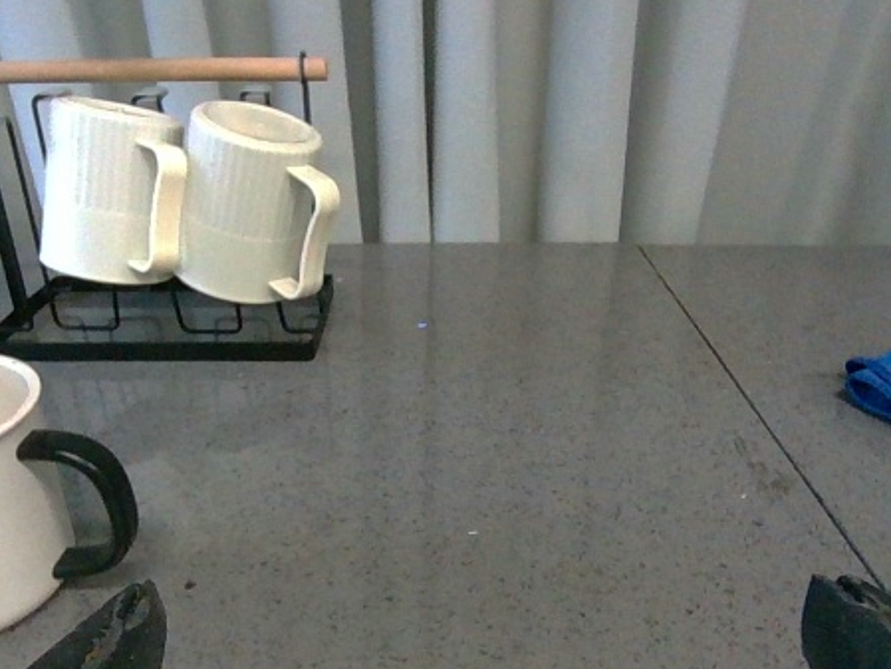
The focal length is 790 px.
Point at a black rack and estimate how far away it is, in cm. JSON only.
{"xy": [74, 320], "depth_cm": 59.3}
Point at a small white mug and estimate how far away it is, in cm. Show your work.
Pixel: (114, 173)
Endpoints: (107, 282), (118, 103)
Size in pixels = √((118 − 107)² + (282 − 103)²) = 179 px
Physical size ≈ 10.4 cm
Distance from the camera = focal length × physical size ÷ size in pixels = 790 × 10.4 ÷ 179 = 45.9 cm
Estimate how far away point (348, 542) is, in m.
0.361
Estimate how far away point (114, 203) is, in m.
0.464
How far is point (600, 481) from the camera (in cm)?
40.3
